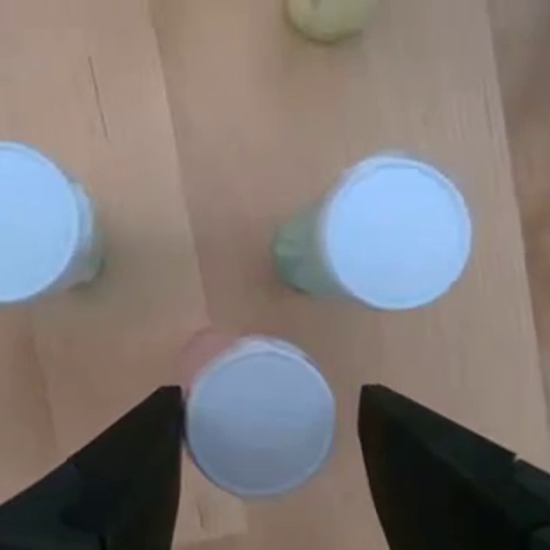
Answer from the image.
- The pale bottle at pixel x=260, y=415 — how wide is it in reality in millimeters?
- 24 mm
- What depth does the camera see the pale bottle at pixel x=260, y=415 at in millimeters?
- 95 mm
